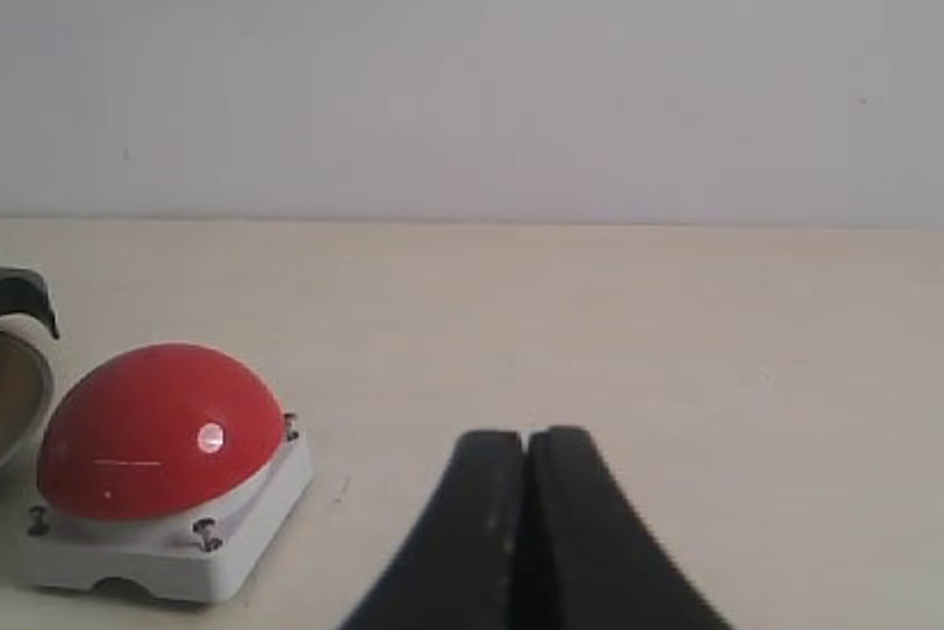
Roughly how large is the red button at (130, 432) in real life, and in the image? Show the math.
Real size ≈ 8.6 cm
Endpoints: (47, 432), (283, 432)
Apparent size = 283 - 47 = 236 px
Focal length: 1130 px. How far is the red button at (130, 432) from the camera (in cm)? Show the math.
Distance from the camera = focal length · real size / apparent size = 1130 · 8.6 / 236 = 41.2 cm
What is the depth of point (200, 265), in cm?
66.9
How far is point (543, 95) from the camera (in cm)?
66.3
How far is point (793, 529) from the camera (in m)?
0.429
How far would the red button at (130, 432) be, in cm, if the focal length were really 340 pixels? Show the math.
Distance from the camera = focal length · real size / apparent size = 340 · 8.6 / 236 = 12.4 cm
